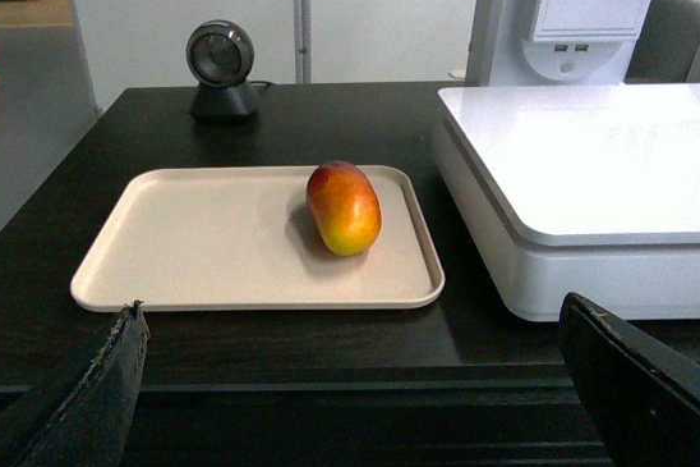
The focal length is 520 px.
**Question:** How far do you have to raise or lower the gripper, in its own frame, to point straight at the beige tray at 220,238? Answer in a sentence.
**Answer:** Shift 8.3 in down.

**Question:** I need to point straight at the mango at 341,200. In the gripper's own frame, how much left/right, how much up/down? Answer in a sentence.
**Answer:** Move the gripper 0.9 in right and 6.2 in down.

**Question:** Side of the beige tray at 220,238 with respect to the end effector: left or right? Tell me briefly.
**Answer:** Hmm, left.

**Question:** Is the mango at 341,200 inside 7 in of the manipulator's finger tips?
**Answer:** no

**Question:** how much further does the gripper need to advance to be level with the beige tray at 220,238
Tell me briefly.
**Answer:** 12.7 in along the approach axis.

